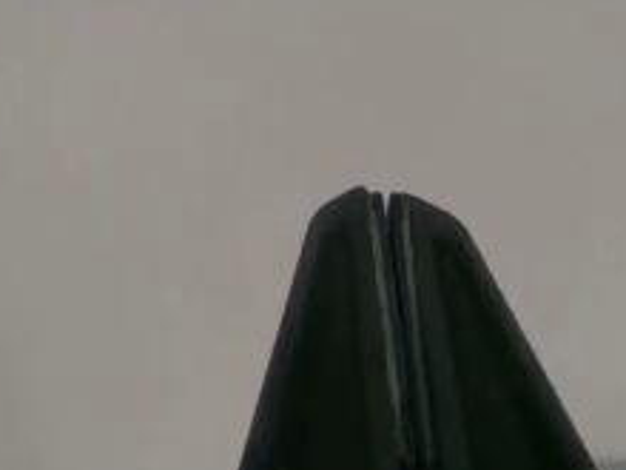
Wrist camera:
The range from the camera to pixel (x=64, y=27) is 423 mm.
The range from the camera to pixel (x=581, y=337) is 332 mm.
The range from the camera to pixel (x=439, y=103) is 399 mm.
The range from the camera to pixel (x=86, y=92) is 400 mm.
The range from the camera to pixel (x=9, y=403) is 316 mm.
